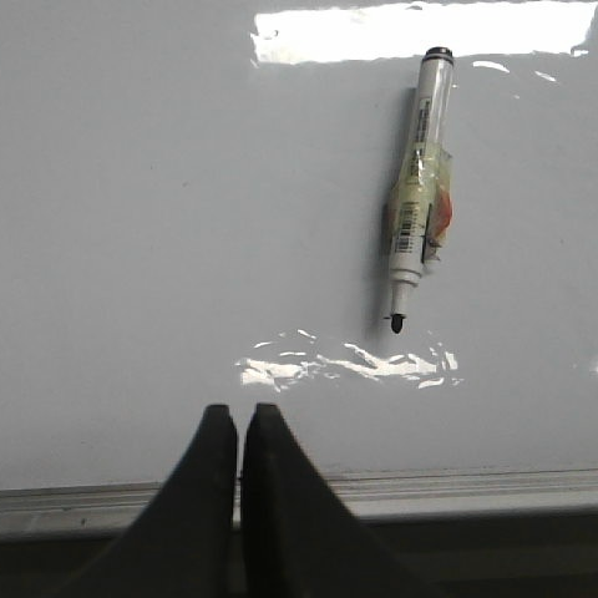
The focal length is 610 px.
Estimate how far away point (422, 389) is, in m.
0.27
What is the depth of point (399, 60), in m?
0.31
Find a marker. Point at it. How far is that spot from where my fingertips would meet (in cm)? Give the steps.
Where the fingertips would meet: at (239, 448), depth ≈ 11.6 cm
Marker: at (419, 211), depth ≈ 26.6 cm
Ahead = object depth - fingertip depth = 26.6 - 11.6 = 15.0 cm
Right of the fingertips ≈ 7.7 cm
Down from the fingertips ≈ -6.0 cm
Distance = √(ahead² + right² + down²) = √(15.0² + 7.7² + (-6.0)²) = 17.9 cm
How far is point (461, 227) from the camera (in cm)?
29.1
